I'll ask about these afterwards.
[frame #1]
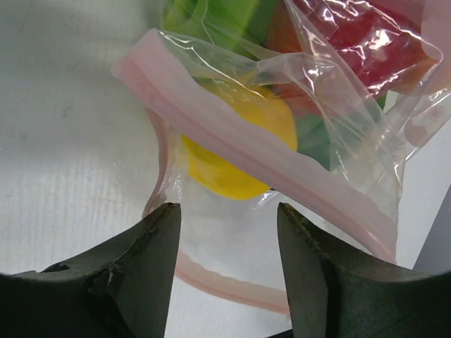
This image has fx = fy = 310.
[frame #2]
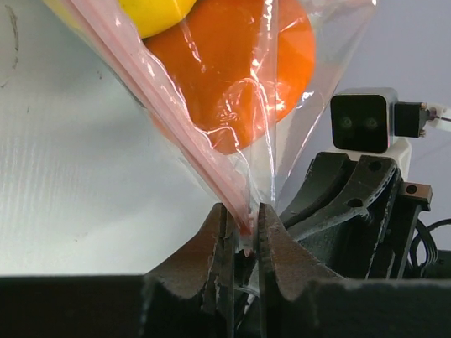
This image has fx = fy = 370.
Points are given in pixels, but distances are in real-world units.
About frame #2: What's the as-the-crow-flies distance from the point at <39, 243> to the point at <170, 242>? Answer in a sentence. I'd say 6.1 inches.
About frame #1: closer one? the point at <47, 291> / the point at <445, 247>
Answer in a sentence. The nearer one is the point at <47, 291>.
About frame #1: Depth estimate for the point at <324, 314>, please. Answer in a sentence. I'd say 2.9 inches.
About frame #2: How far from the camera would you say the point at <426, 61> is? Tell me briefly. Depth: 21.9 inches.
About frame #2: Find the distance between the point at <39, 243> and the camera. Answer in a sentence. I'd estimate 8.6 inches.
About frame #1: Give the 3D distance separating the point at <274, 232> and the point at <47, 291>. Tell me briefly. About 10.7 inches apart.
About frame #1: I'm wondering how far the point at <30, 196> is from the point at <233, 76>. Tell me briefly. Best guess: 5.4 inches.
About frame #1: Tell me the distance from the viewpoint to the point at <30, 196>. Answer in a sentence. I'd say 6.9 inches.
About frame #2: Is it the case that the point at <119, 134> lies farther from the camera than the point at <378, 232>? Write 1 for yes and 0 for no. 1
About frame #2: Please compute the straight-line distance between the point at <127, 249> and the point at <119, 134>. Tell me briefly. Looks like 4.0 inches.
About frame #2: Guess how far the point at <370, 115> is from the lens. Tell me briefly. Around 9.6 inches.
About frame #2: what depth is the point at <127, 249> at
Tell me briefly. Around 11.8 inches.
